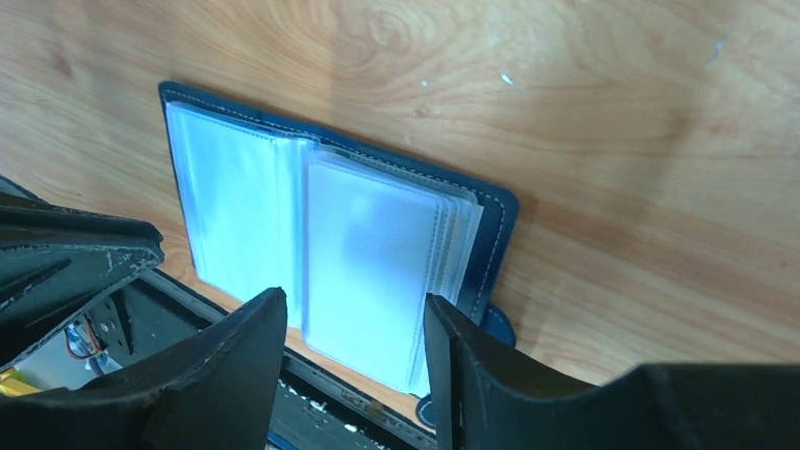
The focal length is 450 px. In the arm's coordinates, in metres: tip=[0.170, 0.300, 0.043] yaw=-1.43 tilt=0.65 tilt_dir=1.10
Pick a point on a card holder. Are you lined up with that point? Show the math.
Card holder: pixel (328, 217)
Where the gripper would land if lowered straight down: (383, 271)
Gap right in the picture ≈ -0.023 m
Gap up in the picture ≈ 0.016 m
Picture right, in the arm's axes = (cos(yaw), sin(yaw)) = (cos(-1.43), sin(-1.43)) = (0.140, -0.990)
Picture up, in the arm's axes = (-sin(yaw), cos(yaw)) = (0.990, 0.140)
Move = gap right × picture right + gap up × picture up = -0.023 × (0.140, -0.990) + 0.016 × (0.990, 0.140) = (0.013, 0.025) m
Goal = tip + move = (0.170, 0.300) + (0.013, 0.025) = (0.183, 0.325) m
Distance to move = √(0.013² + 0.025²) = 0.028 m
Lined up (within 0.02 m)? 0.028 ≥ 0.02, so no
